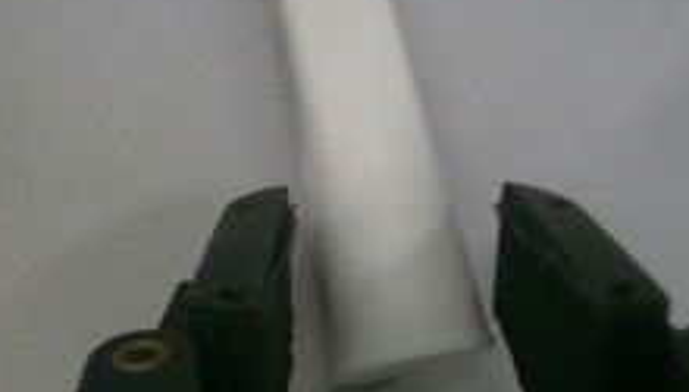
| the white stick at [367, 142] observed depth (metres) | 0.105 |
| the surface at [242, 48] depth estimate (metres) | 0.131 |
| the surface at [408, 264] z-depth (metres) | 0.098 |
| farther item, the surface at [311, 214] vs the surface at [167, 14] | surface at [167, 14] |
